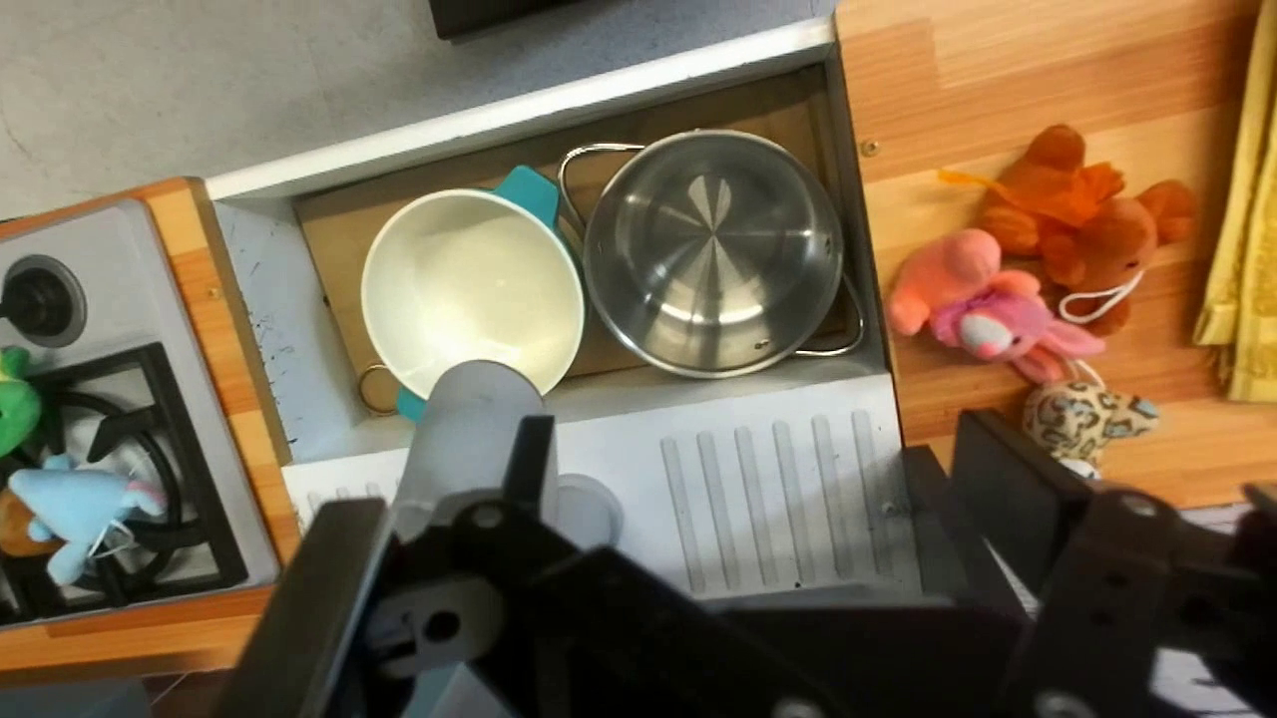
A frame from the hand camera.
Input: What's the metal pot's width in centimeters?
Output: About 13.1cm, judging by the image.
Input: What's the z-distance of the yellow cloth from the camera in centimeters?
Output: It's roughly 27.6cm from the lens.
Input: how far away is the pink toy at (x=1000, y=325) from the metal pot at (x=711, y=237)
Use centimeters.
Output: roughly 15.5cm
